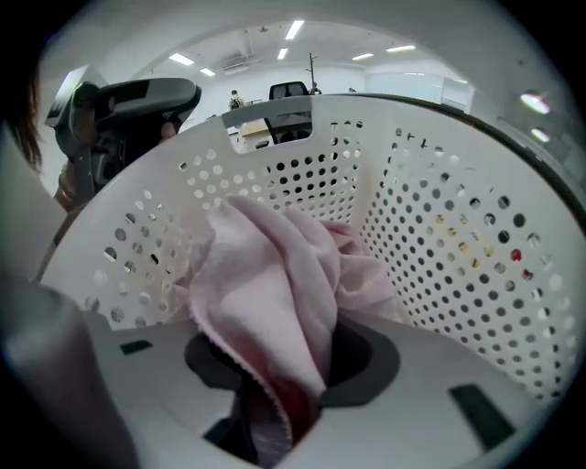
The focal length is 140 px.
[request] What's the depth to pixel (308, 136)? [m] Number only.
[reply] 1.115
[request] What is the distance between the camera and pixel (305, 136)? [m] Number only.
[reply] 1.119
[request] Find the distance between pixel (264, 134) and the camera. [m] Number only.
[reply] 1.118
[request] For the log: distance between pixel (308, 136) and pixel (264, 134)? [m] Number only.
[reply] 0.415
